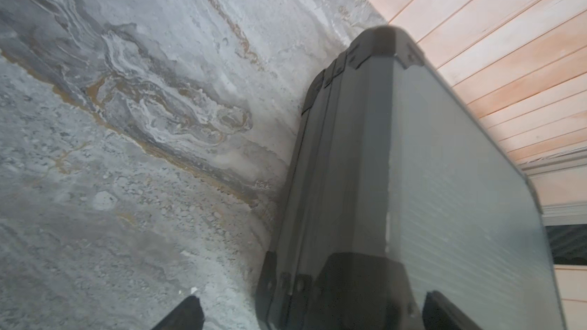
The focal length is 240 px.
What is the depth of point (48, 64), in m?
0.131
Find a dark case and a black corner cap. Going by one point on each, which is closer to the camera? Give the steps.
Dark case: pixel (409, 207), depth ≈ 12.7 cm
Black corner cap: pixel (383, 41), depth ≈ 16.4 cm
Comparison: 12.7 < 16.4
Answer: dark case
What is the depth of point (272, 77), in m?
0.221
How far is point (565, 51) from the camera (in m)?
0.417
